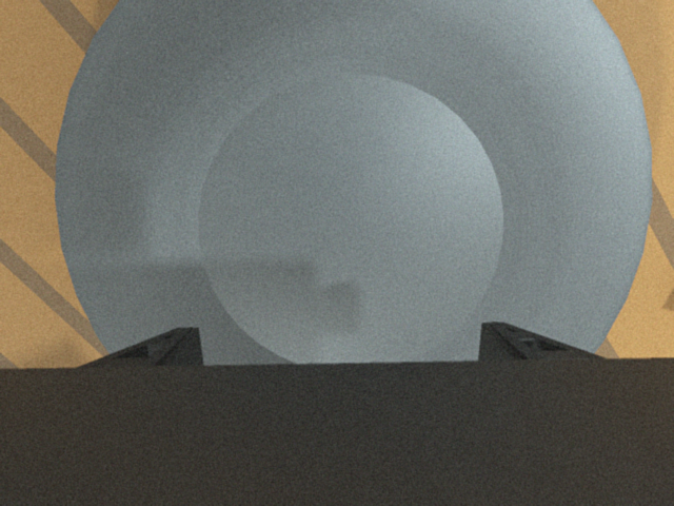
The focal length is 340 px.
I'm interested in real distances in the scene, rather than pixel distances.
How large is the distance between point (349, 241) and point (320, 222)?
0.057 feet

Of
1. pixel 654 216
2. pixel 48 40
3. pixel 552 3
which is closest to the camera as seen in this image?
pixel 552 3

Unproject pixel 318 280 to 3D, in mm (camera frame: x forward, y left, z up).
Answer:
(181, 10, -15)

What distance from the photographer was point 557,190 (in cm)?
16.0

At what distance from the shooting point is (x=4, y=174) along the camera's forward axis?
0.171 metres

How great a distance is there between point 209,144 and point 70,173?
0.060m

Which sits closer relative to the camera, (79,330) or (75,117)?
(75,117)

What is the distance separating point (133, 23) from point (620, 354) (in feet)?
0.956

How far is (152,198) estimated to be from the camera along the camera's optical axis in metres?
0.163

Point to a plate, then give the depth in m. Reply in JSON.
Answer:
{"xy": [353, 176], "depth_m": 0.166}

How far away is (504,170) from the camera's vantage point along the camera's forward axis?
6.42 inches

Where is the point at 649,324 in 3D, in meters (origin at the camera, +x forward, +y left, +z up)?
(0.191, -0.174, -0.040)

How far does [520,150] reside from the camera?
0.519 ft

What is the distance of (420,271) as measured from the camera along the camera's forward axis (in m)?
0.179

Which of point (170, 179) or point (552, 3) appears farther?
point (170, 179)

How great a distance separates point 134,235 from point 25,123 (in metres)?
0.074

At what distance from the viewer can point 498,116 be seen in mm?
155

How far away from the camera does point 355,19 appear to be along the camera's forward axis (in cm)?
14.2
